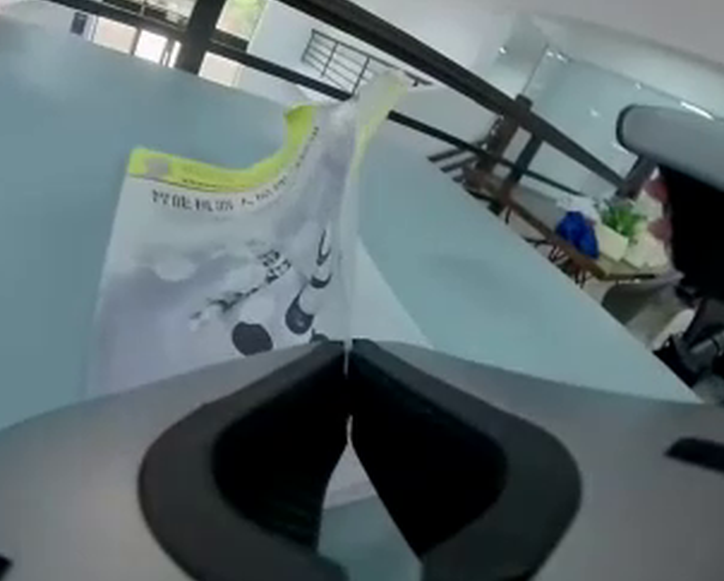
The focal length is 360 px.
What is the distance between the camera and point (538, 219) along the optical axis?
1.025m

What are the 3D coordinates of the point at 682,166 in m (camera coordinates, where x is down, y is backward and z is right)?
(-0.048, -0.137, 0.157)

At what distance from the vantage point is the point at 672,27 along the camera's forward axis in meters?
2.023

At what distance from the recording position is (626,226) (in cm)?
104.0

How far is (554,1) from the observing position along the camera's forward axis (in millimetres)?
2770

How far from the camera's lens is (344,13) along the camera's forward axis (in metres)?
0.709

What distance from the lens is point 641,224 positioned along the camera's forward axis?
104.4 cm

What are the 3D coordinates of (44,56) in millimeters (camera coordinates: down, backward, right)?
(-281, -316, -438)

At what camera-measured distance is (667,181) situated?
0.156m

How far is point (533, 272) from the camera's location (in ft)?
1.782

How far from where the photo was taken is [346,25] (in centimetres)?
74.6

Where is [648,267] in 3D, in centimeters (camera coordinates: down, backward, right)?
(-1.8, -111.2, 100.1)
